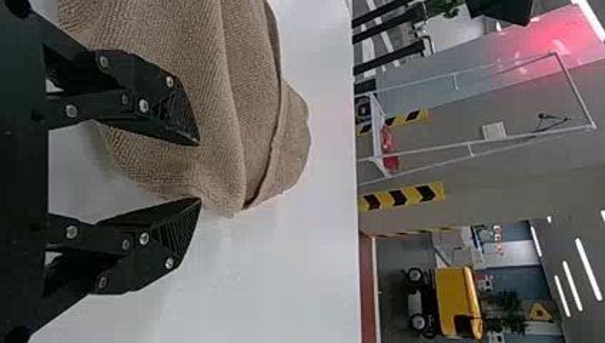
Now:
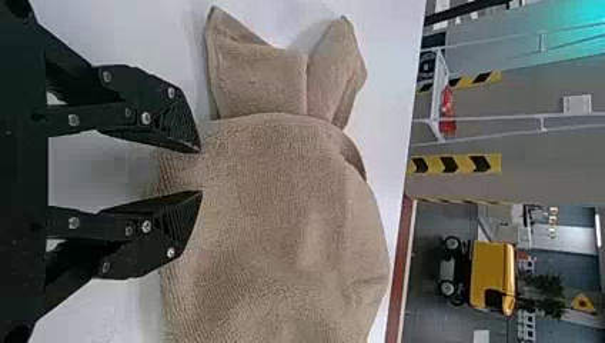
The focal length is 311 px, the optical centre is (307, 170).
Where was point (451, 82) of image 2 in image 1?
[387, 121]
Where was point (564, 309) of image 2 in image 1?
[526, 322]
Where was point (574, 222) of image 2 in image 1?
[515, 236]
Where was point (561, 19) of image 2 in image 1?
[466, 62]
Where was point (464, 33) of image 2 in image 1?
[391, 79]
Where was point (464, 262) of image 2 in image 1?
[429, 292]
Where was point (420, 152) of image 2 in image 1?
[369, 189]
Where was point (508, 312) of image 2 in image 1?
[479, 335]
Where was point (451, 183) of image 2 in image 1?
[403, 215]
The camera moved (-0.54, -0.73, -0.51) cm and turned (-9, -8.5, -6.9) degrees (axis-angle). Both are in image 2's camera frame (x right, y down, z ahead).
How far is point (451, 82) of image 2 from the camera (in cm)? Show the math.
Same point in image 1: (387, 121)
Lens distortion: small
Corrected for the turn = (387, 121) rotated by (9, 8.5, 6.9) degrees = (452, 79)
Parallax in y = 79 - 82 = -3 px, too small to triangulate
Estimated depth ≈ 225.4 cm
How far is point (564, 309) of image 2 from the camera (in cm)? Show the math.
Same point in image 1: (526, 322)
Lens distortion: small
Corrected for the turn = (526, 322) rotated by (9, 8.5, 6.9) degrees = (564, 308)
Parallax in y = 308 - 309 = -1 px, too small to triangulate
Estimated depth ≈ 1089.1 cm
